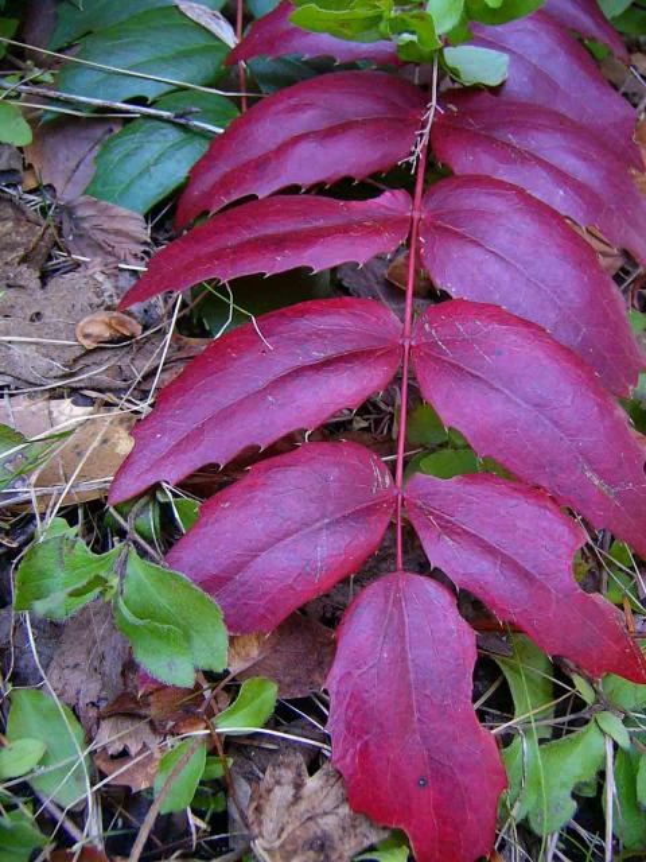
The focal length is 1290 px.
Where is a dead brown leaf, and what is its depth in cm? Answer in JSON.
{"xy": [306, 815], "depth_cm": 22.5}
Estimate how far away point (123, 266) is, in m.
0.29
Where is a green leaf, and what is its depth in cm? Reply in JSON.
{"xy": [144, 57], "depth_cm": 30.7}
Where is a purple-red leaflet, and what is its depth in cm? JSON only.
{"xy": [264, 388], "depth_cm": 23.1}
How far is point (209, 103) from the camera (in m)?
0.30
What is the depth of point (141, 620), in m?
0.22
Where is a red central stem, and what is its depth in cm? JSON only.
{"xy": [407, 345], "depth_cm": 24.3}
